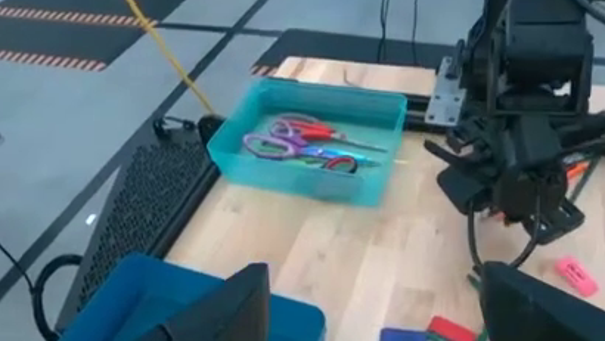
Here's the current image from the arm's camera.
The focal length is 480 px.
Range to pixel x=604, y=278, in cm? 52.2
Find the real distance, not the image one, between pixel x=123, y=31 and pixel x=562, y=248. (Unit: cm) 325.4
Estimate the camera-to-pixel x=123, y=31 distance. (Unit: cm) 327.5
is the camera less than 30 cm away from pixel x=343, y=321 No
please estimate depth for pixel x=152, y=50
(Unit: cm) 302.4
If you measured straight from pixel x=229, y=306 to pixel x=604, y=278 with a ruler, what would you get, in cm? 58.0
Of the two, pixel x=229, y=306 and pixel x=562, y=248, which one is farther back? pixel x=562, y=248
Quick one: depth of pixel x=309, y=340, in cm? 50.7
